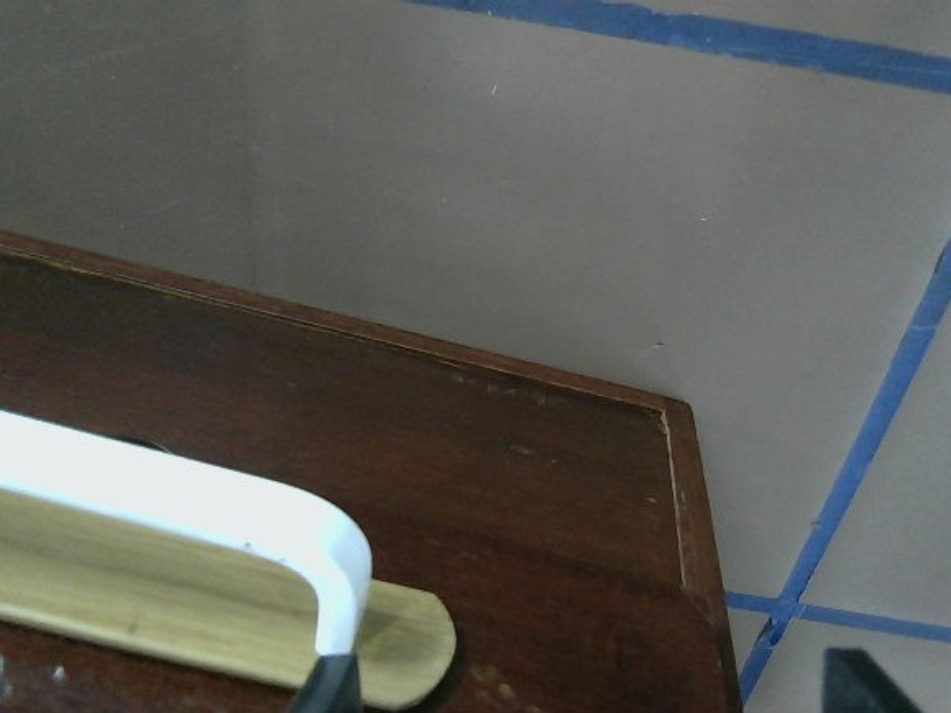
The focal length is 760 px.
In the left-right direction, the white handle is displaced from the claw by 3.2 in left.
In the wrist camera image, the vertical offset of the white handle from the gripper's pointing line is 1.7 in up.
